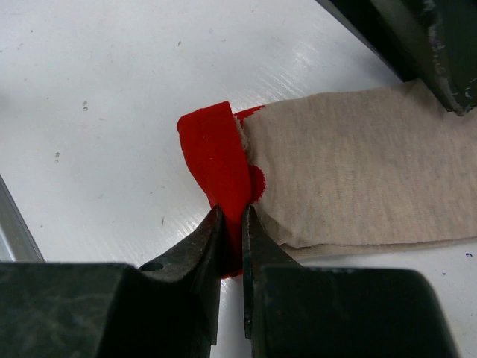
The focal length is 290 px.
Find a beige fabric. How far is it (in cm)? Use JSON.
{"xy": [373, 167], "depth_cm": 14.2}
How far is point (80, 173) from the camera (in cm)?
19.9
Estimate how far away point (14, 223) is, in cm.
20.2
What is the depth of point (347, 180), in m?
0.143
